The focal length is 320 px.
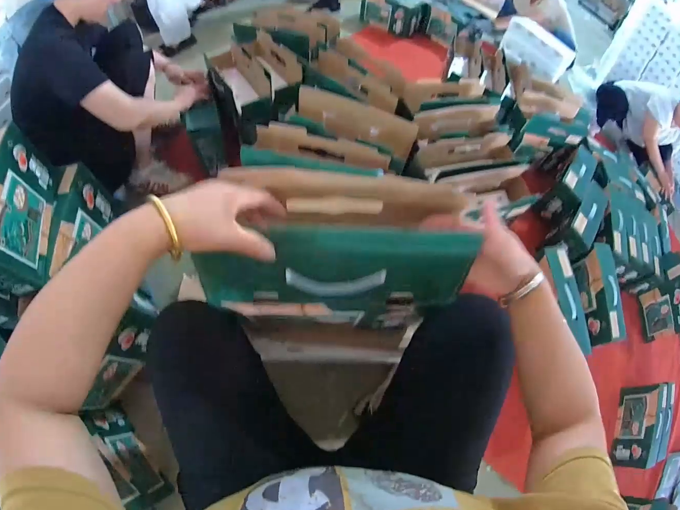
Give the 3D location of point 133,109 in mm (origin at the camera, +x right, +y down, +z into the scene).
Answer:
(-464, -349, 568)

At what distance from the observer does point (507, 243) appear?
0.32 metres

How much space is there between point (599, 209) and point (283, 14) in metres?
1.29

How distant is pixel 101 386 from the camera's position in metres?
0.48

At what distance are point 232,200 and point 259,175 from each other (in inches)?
1.96

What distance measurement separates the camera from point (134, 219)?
0.23 m

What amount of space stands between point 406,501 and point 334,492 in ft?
0.22

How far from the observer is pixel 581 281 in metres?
0.83

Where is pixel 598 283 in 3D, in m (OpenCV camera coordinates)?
(0.845, 0.072, 0.780)

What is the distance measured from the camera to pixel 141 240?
23.2 centimetres

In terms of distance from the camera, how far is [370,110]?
807 mm

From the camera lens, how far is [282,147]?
2.318ft

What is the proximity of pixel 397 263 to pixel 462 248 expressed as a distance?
0.260 ft

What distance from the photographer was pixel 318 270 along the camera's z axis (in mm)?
350

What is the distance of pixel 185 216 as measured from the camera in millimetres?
261

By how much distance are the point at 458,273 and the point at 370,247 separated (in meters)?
0.11

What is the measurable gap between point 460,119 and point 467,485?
2.784 ft

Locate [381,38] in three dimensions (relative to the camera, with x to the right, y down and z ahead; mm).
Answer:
(258, -1196, 1459)
